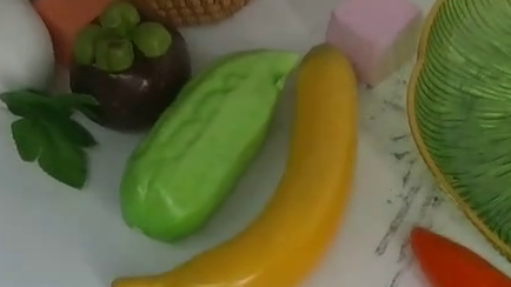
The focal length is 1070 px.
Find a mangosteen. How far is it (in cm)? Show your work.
Location: (130, 72)
Edge pixels: (97, 101), (163, 24)
Size in pixels = √((163 - 97)² + (101 - 24)²) = 101 px
True size ≈ 5.1 cm
Distance = focal length × true size / size in pixels = 1070 × 5.1 / 101 = 54.0 cm
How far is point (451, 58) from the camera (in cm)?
54.4
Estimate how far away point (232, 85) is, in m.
0.522
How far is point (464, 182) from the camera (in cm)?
52.2
